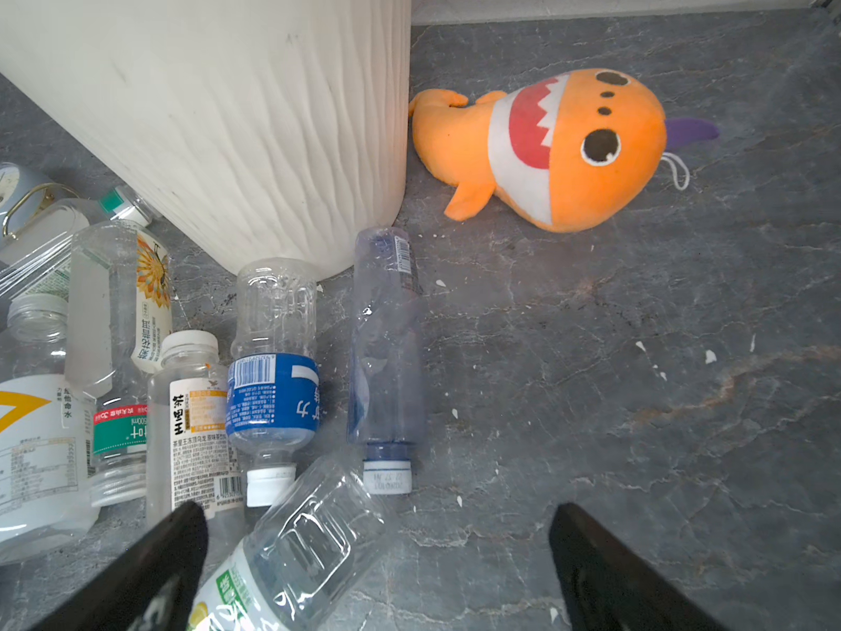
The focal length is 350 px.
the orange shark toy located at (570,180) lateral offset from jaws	136 millimetres to the right
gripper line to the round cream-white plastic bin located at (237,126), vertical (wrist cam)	87 millimetres up
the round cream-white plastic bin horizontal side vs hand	left
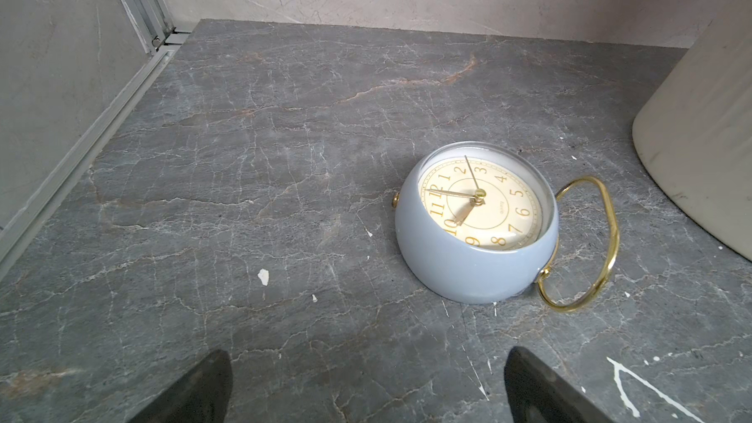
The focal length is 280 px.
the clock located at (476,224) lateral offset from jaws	58 millimetres to the right
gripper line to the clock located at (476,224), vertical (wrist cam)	16 millimetres up
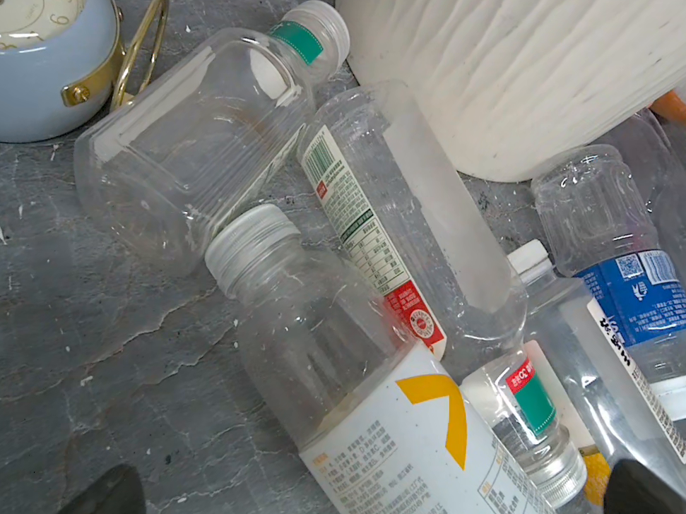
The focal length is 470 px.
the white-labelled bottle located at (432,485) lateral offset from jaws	21 millimetres to the right
